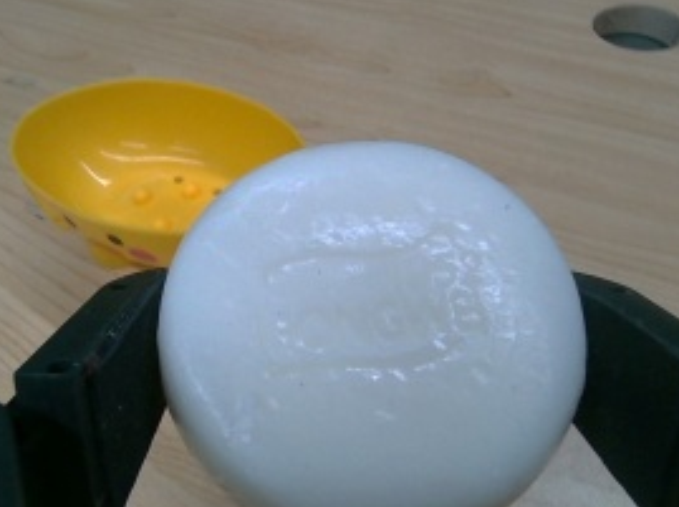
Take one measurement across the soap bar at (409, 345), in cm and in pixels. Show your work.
Physical span ≈ 6.2 cm
Edge pixels: (160, 345), (584, 345)
Span in pixels = 584 - 160 = 424 px
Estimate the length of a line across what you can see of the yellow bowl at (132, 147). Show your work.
Physical span ≈ 7.9 cm
Edge pixels: (57, 224), (210, 88)
Span in pixels = sqrt((210 - 57)^2 + (224 - 88)^2) = 205 px
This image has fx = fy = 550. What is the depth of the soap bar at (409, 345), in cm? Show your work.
Distance from the camera = focal length * physical span / span in pixels = 550 * 6.2 / 424 = 8.0 cm
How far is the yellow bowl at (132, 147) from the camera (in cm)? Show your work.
Distance from the camera = focal length * physical span / span in pixels = 550 * 7.9 / 205 = 21.2 cm
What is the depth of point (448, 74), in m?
0.300
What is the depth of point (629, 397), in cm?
7.8
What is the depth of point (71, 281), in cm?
23.8
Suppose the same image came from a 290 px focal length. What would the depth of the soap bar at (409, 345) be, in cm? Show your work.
Distance from the camera = focal length * physical span / span in pixels = 290 * 6.2 / 424 = 4.2 cm
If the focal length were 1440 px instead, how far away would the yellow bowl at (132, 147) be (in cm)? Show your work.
Distance from the camera = focal length * physical span / span in pixels = 1440 * 7.9 / 205 = 55.5 cm
